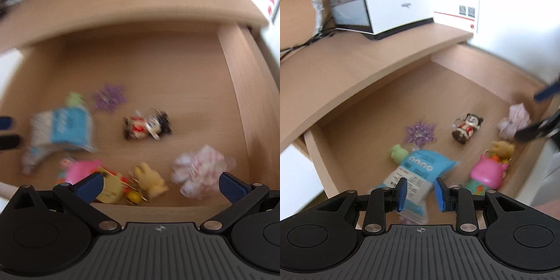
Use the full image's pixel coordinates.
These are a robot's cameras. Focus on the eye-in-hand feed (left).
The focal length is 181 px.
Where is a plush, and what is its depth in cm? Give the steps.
Pixel: (149, 180)
Edges: (139, 186), (158, 173)
Span in pixels = √((158 − 139)² + (186 − 173)²) = 23 px
True span ≈ 3.0 cm
Distance from the camera = focal length × true span ÷ span in pixels = 181 × 3.0 ÷ 23 = 23.6 cm
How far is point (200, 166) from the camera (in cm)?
22.6
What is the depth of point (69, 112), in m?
0.261
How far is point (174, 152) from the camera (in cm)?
24.0
